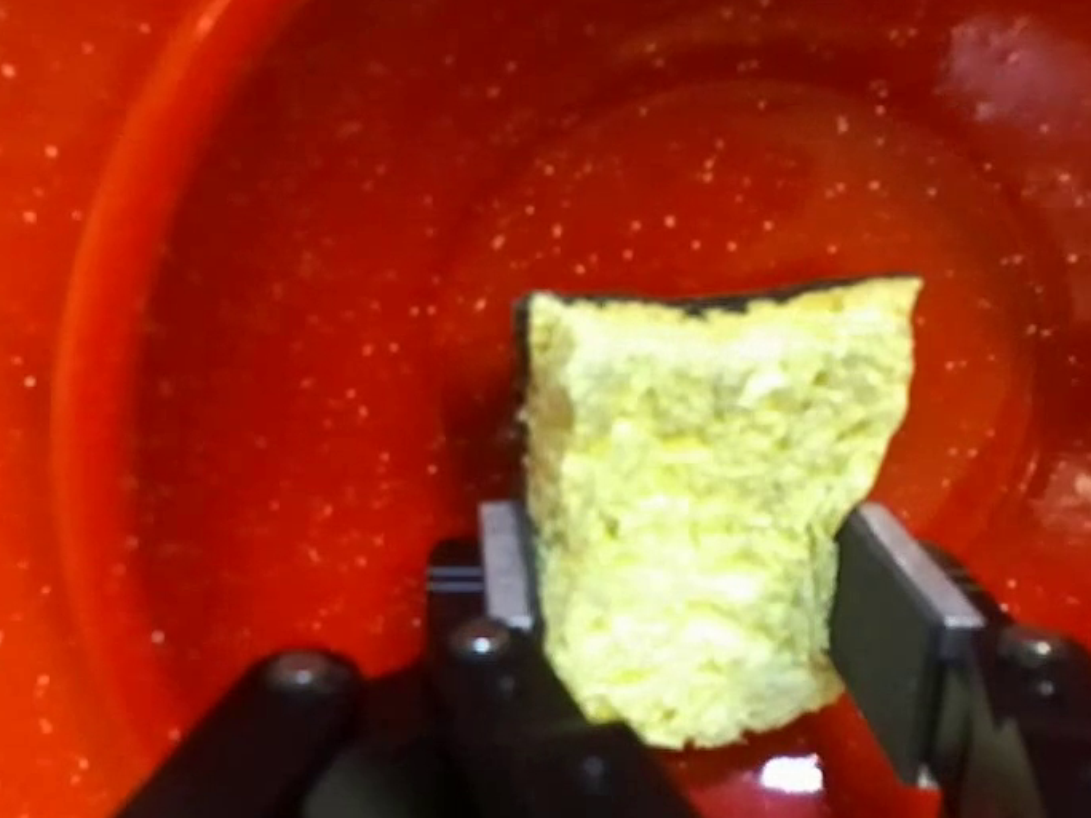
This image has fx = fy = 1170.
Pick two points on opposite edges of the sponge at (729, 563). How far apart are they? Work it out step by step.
Actual span ≈ 6.3 cm
Opposite edges: (718, 304), (737, 739)
Span in pixels = √((737 − 718)² + (739 − 304)²) = 435 px
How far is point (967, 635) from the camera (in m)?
0.131
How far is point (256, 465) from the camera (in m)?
0.174
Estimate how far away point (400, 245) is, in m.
0.167
